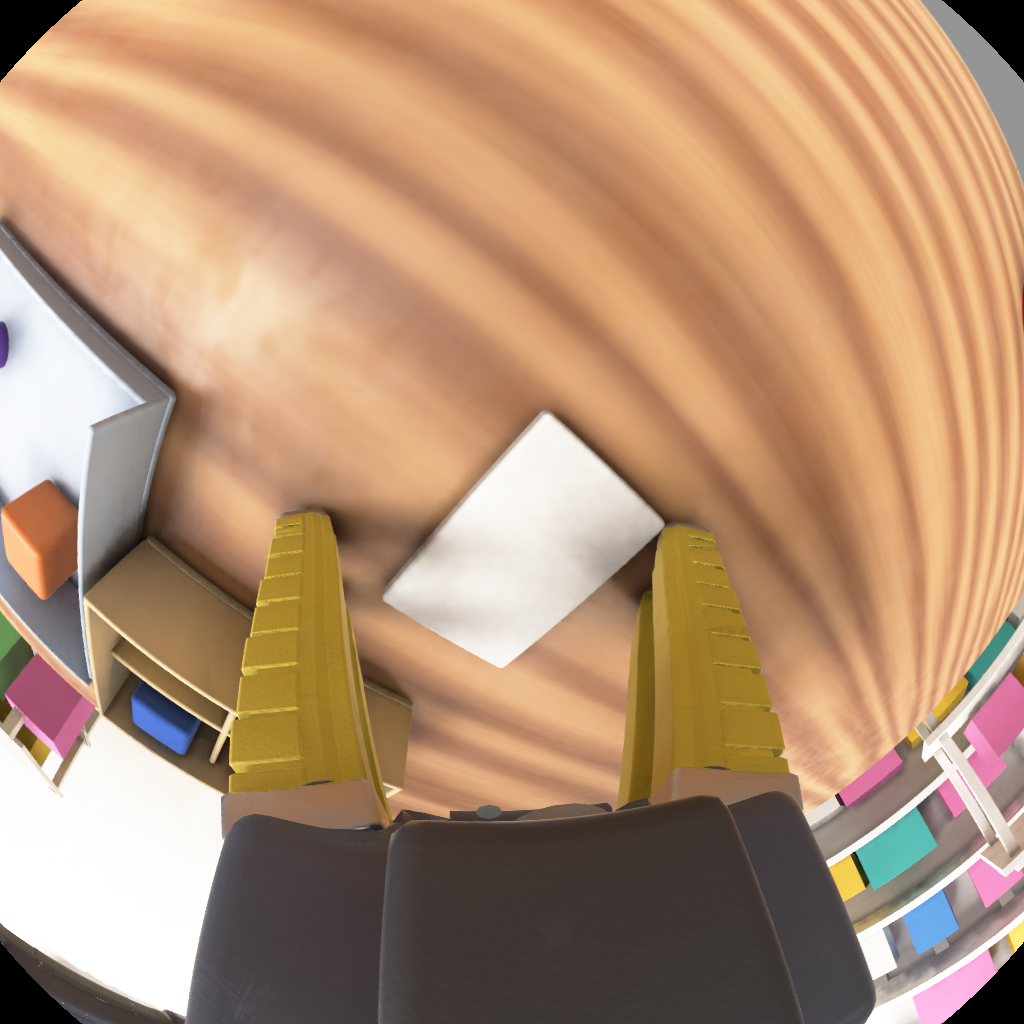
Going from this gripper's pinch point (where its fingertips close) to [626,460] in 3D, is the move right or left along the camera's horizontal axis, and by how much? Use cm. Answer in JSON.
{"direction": "right", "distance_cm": 4.4}

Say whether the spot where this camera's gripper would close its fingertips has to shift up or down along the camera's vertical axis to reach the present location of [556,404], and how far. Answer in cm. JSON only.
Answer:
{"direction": "up", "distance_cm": 5.4}

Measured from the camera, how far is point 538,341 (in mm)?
113

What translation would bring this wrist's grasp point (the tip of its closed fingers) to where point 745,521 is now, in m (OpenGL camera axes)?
(0.102, 0.017, -0.001)

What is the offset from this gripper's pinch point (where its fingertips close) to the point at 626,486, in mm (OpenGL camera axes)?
(43, 29, 17)

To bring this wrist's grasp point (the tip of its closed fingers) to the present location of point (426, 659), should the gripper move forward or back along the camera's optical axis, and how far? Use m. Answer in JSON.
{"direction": "forward", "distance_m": 0.021}

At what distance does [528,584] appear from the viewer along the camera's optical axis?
0.14 metres

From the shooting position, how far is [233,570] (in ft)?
0.46

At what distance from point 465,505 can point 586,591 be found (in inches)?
2.19

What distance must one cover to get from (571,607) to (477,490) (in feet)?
0.19

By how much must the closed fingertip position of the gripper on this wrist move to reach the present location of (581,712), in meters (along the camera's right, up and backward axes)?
(0.042, -0.085, -0.047)

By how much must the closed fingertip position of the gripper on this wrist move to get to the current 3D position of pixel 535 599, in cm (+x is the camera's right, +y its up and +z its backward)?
(1.4, -1.1, 0.0)

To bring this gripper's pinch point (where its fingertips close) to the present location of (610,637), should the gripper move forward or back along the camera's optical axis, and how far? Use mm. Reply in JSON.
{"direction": "forward", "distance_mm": 23}

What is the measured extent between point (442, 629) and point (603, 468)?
8.4 centimetres

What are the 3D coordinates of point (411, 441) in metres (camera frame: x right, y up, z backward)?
(-0.032, 0.022, -0.124)

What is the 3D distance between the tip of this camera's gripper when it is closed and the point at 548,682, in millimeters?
72

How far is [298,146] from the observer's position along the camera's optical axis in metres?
0.08

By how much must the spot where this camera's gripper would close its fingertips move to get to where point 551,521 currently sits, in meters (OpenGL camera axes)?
(0.018, 0.018, 0.014)

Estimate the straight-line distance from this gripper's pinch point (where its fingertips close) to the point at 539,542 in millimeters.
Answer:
21

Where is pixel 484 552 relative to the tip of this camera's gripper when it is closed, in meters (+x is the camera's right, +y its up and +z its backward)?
(-0.004, 0.007, 0.011)
